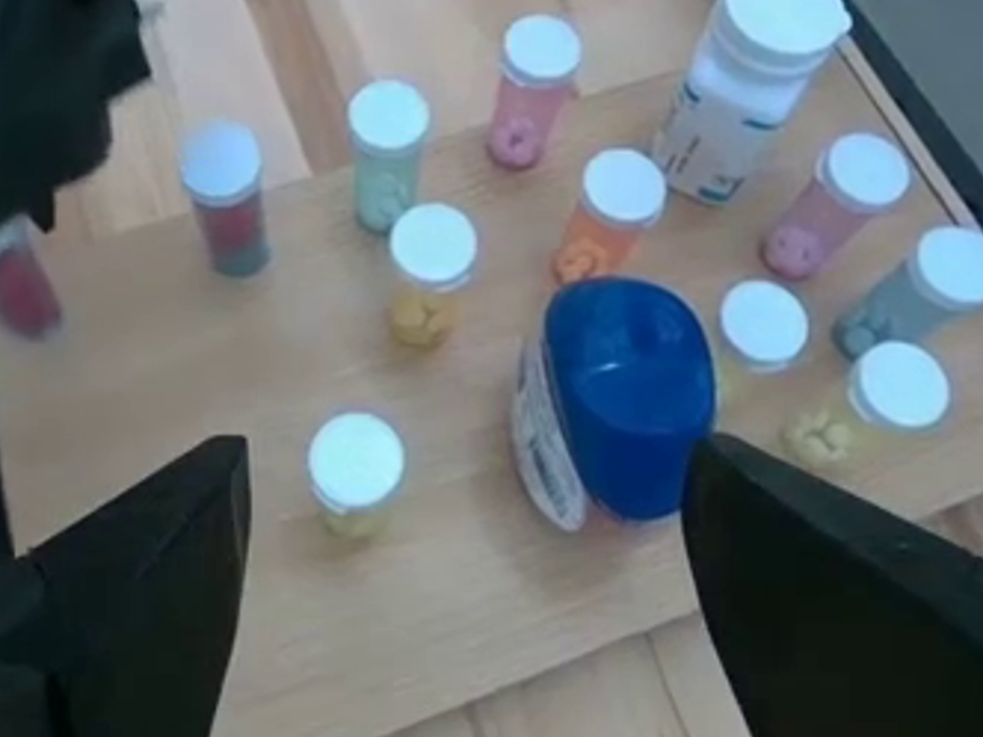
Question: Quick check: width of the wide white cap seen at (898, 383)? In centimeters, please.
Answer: 2.8 centimetres

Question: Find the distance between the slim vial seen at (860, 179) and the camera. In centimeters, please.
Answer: 31.0 centimetres

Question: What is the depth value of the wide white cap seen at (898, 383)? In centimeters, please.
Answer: 28.1 centimetres

